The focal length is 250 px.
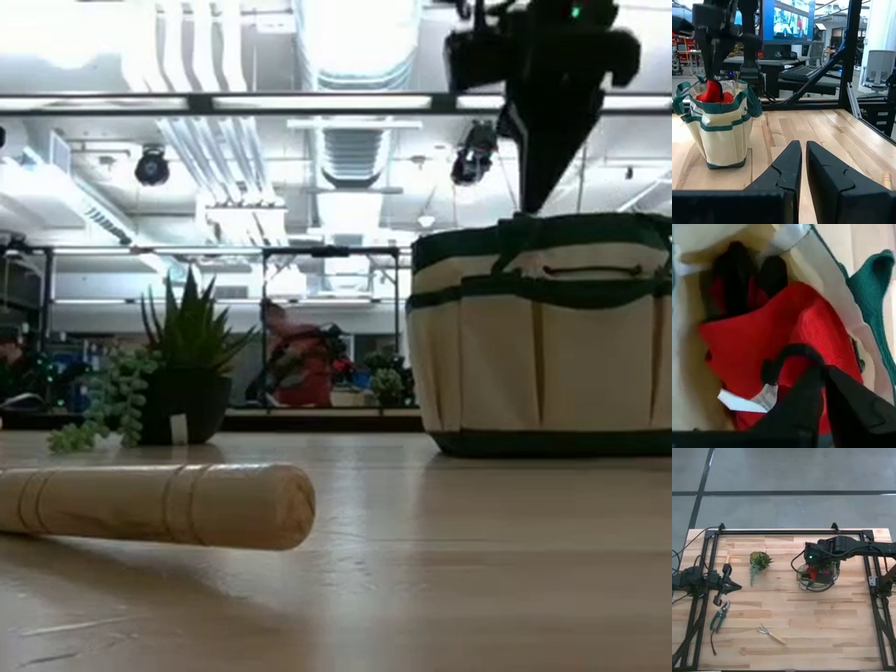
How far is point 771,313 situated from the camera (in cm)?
14.8

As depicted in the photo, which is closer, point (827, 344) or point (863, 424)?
point (863, 424)

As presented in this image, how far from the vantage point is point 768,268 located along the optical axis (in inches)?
6.79

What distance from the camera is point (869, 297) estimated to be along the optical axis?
0.14 m

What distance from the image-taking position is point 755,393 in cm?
15.3

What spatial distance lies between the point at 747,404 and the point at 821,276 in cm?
8.9

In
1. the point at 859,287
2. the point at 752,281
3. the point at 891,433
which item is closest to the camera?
the point at 891,433

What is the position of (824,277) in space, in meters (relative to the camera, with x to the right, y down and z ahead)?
(0.024, -0.034, 0.143)

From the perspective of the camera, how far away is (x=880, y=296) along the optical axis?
141 mm

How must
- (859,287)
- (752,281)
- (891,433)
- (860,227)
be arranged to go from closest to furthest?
(891,433) < (859,287) < (752,281) < (860,227)

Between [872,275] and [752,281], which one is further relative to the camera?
[752,281]

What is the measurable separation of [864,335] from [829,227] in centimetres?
17.0

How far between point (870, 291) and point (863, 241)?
16.6cm

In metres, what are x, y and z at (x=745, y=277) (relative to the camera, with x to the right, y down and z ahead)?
(-0.027, -0.042, 0.185)

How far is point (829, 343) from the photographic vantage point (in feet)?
0.45

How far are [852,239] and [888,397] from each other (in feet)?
0.62

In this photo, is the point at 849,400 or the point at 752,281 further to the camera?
the point at 752,281

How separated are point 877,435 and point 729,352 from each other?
0.381 ft

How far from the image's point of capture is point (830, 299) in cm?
14.7

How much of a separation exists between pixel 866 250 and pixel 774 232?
0.17 meters

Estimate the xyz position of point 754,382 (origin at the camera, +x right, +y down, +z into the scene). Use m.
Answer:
(-0.017, 0.028, 0.153)

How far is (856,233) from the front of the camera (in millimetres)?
274

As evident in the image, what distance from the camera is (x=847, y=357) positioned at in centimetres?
14.1
